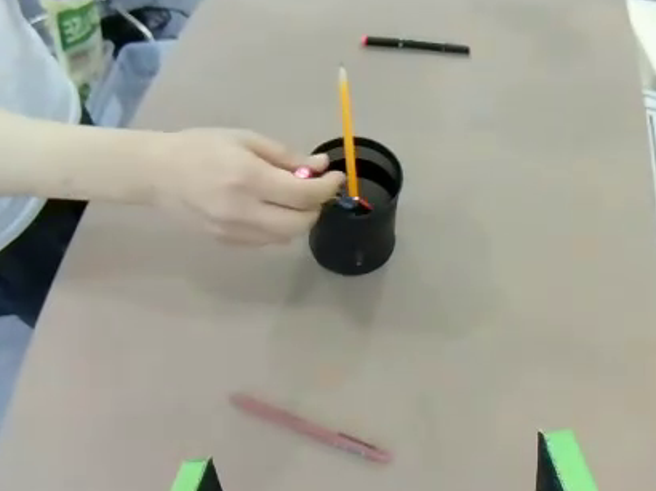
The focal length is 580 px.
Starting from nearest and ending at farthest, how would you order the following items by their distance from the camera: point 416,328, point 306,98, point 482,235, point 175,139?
point 175,139 < point 416,328 < point 482,235 < point 306,98

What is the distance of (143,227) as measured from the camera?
1.884ft

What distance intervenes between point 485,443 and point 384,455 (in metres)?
0.086

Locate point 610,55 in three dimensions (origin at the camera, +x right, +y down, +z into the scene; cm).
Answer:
(37.2, -26.4, 69.0)

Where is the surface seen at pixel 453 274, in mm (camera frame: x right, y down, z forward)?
(117, 26, 536)

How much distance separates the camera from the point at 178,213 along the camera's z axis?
409mm

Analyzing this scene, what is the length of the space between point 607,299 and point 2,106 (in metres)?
0.696

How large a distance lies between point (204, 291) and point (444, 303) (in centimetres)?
22.3

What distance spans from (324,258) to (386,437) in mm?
170

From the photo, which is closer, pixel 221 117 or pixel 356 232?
pixel 356 232

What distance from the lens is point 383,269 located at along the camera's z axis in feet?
1.775

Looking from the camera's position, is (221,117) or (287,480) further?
(221,117)

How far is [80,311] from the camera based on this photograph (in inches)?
20.87

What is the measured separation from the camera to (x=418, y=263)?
1.779 feet

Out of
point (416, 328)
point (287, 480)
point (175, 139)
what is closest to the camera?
point (175, 139)

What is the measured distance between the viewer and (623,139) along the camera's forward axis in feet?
2.018

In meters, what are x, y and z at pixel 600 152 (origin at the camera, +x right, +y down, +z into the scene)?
(0.307, -0.111, 0.606)

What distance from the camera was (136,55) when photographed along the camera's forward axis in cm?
186.9

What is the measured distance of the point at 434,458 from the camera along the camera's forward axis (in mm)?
451

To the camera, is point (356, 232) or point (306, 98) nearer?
point (356, 232)

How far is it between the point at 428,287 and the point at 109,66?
1.730m

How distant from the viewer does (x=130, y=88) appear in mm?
1926

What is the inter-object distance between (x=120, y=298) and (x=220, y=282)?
0.327 ft
